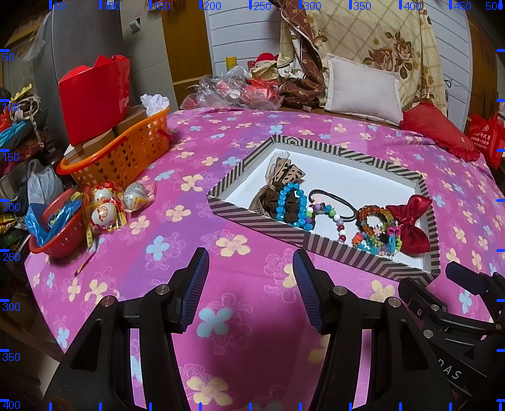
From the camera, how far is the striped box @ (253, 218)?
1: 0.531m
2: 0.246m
2
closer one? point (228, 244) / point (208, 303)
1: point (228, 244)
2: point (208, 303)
2
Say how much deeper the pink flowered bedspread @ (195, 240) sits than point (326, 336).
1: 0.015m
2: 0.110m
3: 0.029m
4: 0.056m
2
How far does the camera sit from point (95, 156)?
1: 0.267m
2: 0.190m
1
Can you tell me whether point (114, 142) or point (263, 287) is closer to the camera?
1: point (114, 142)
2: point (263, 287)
2
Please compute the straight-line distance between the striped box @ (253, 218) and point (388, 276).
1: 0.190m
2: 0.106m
1
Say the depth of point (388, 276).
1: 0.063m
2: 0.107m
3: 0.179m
3
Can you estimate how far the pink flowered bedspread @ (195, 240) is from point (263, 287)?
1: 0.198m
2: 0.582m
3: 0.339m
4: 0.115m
4
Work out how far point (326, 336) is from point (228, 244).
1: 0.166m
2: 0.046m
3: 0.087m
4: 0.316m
1
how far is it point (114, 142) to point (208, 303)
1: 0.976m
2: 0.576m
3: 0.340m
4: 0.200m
3
